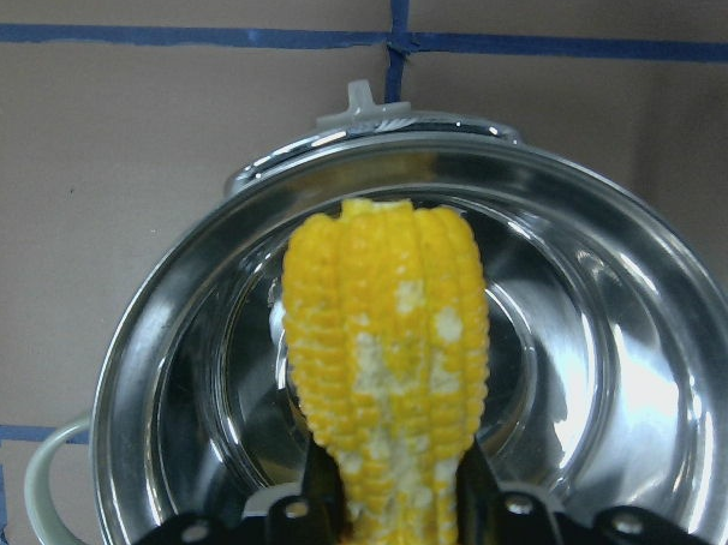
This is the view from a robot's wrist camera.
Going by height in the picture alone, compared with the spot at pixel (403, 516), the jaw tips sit higher.
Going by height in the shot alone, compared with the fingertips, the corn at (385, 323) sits higher.
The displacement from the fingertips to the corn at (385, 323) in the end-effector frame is 4 millimetres left, 48 millimetres up and 35 millimetres back.
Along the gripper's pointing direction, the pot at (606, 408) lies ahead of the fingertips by 104 millimetres.
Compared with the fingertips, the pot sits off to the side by 110 millimetres right.
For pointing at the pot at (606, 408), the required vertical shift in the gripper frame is down.
